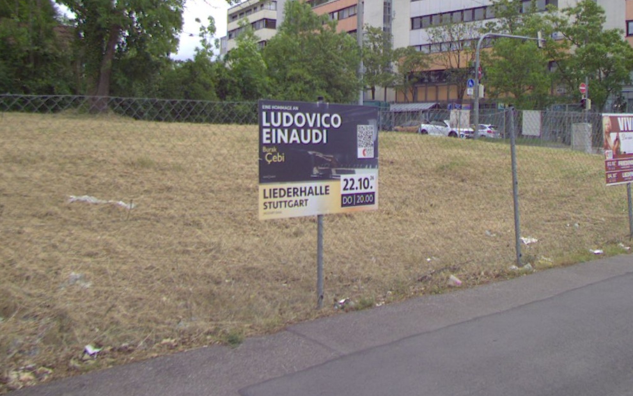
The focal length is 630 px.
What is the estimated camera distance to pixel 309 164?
16.0 ft

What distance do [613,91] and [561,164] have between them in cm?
4595

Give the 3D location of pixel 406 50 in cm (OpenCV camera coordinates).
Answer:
(1068, -1678, 7348)

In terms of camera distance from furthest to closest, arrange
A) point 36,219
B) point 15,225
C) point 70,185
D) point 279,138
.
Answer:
point 70,185 > point 36,219 > point 15,225 > point 279,138

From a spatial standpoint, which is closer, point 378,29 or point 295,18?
point 295,18

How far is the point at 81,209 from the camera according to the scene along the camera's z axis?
657 cm

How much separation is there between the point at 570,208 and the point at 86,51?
14.8m

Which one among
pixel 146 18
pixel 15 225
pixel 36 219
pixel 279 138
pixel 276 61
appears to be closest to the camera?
pixel 279 138

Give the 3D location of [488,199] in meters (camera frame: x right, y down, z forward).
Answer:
(2.55, 0.02, 9.43)

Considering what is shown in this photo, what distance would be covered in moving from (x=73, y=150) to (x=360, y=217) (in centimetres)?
428

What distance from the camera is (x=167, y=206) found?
719 centimetres

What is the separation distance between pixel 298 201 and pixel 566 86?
216 ft

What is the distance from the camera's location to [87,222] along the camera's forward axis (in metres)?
6.25

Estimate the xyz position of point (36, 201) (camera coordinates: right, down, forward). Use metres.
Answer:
(-2.82, 0.03, 6.47)

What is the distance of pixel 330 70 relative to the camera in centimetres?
3207

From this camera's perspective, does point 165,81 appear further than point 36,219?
Yes

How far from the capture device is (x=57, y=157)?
8335 millimetres

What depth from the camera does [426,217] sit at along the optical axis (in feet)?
26.7

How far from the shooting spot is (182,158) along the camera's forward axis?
932 centimetres

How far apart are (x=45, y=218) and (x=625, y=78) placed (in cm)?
6692

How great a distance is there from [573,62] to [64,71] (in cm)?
4418

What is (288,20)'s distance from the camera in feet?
111

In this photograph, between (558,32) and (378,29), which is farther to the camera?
(378,29)
